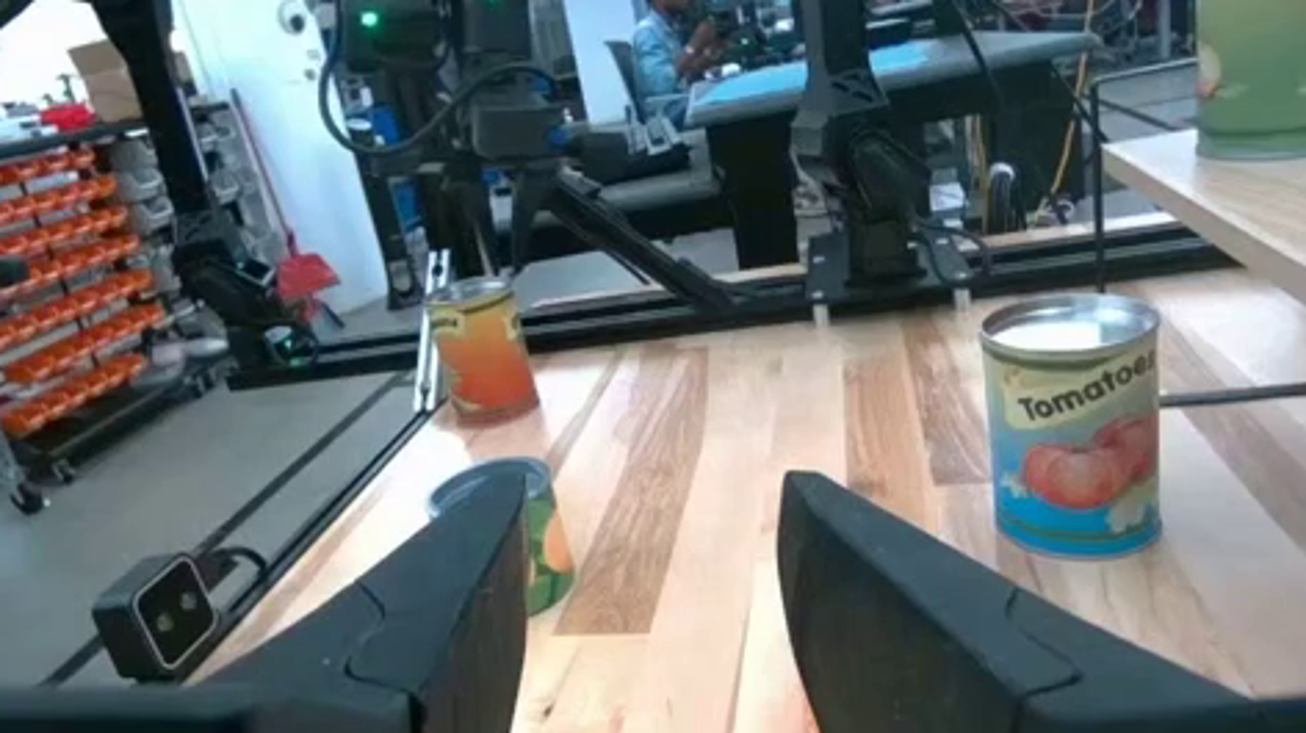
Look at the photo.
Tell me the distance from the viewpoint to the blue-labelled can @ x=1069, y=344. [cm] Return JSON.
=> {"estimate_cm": 36}
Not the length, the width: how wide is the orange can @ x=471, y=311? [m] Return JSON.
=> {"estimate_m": 0.06}
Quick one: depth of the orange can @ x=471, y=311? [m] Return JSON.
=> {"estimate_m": 0.66}
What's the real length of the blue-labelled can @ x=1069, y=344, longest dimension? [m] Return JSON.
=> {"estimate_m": 0.11}
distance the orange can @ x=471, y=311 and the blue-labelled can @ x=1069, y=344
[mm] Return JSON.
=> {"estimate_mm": 404}
